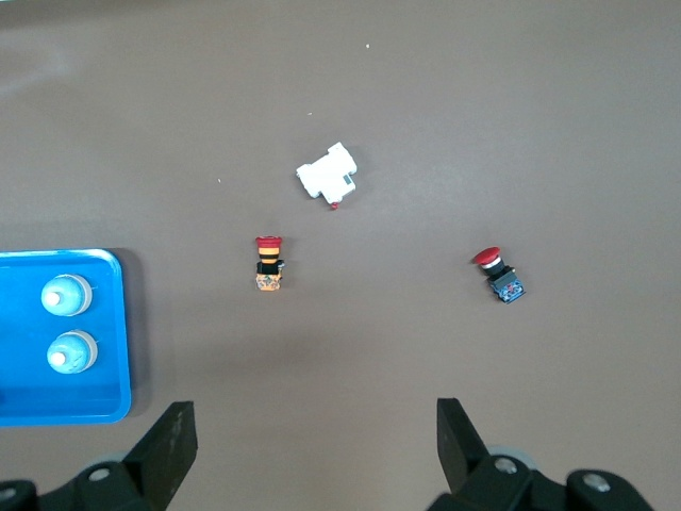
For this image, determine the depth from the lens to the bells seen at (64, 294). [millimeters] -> 590 millimeters
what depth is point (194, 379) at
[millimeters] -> 638 millimeters
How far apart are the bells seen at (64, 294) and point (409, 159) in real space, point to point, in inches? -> 21.2 inches
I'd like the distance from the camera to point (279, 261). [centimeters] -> 60.6 centimeters
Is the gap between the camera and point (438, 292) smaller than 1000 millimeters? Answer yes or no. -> yes
